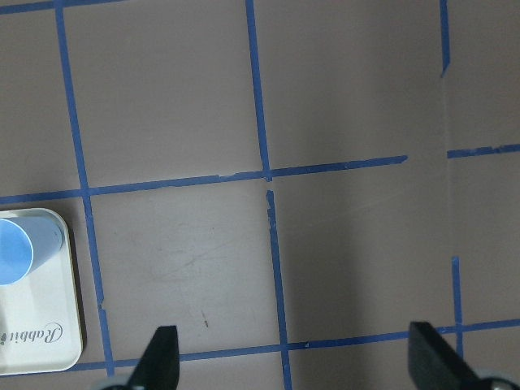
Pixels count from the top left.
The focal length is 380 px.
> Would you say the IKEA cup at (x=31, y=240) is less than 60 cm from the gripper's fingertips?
Yes.
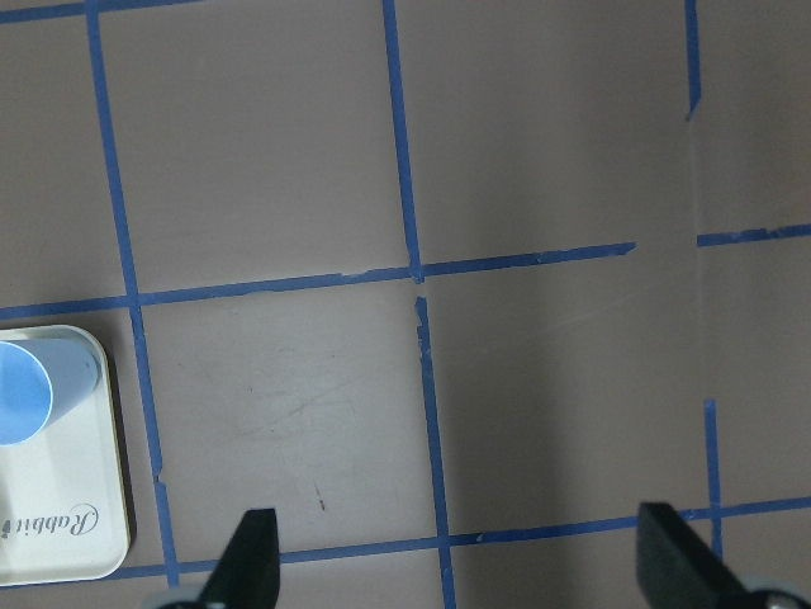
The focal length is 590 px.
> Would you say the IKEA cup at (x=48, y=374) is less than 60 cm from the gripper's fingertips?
Yes.
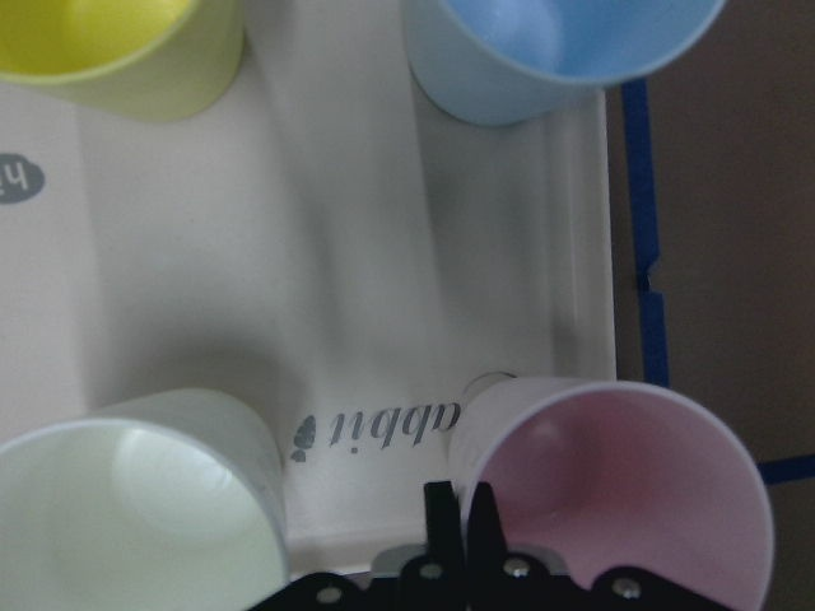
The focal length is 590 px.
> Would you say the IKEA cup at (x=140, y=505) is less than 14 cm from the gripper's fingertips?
Yes.
